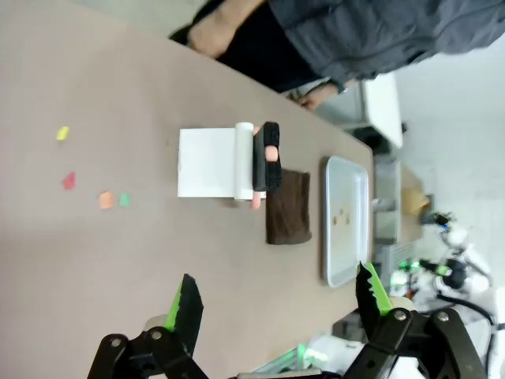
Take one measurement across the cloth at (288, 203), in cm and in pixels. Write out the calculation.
Physical size ~ 15.8 cm
Edge pixels: (288, 170), (288, 244)
Apparent size = 244 - 170 = 74 px
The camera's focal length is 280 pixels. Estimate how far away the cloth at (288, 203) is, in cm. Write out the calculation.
Distance from the camera = focal length * physical size / apparent size = 280 * 15.8 / 74 = 59.8 cm
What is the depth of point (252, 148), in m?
0.391
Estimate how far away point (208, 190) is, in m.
0.401
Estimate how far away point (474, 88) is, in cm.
233.0
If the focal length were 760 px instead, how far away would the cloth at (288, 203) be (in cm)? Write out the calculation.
Distance from the camera = focal length * physical size / apparent size = 760 * 15.8 / 74 = 162.3 cm
